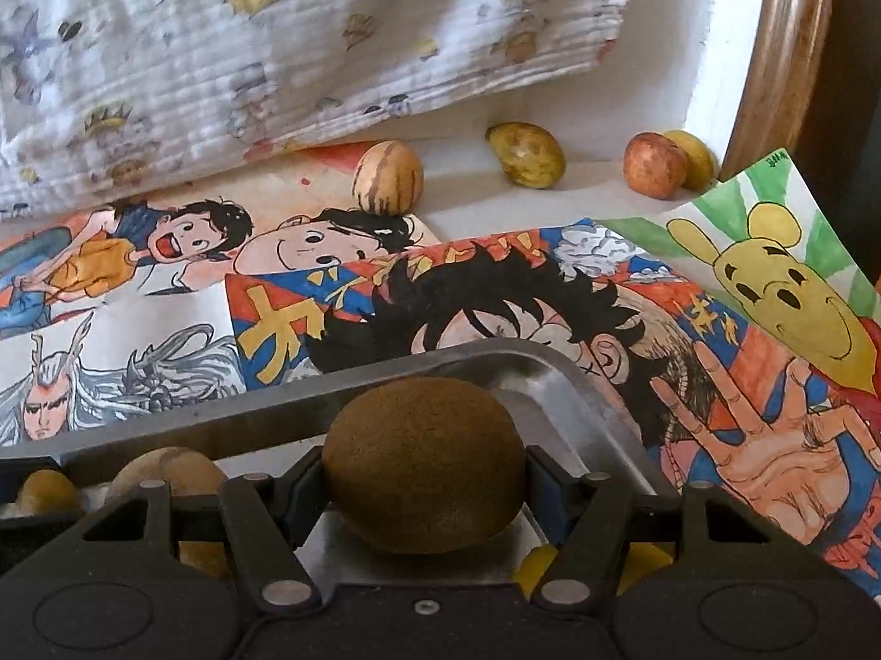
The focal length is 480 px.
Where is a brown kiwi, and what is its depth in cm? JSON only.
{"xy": [422, 463], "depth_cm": 11.6}
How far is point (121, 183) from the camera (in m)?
0.283
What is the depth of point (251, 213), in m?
0.327
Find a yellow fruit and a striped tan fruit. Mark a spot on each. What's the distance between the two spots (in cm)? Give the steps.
Yellow fruit: pixel (693, 155), depth ≈ 40.0 cm
Striped tan fruit: pixel (389, 178), depth ≈ 30.8 cm
Gap across the image ≈ 30.6 cm
Depth gap = 40.0 − 30.8 = 9.2 cm
Straight-line distance = √(gap across the image² + depth gap²) = √(30.6² + 9.2²) = 32.0 cm
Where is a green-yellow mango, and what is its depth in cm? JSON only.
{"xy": [527, 153], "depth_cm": 35.9}
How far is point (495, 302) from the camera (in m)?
0.266
